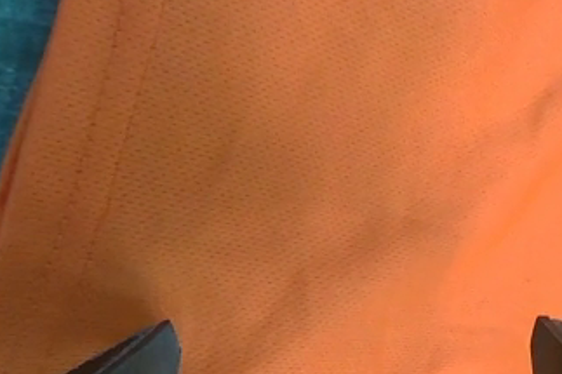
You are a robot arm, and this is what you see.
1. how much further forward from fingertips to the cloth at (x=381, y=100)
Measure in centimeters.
~5.4 centimeters
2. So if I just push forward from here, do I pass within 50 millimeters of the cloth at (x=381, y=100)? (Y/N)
Y
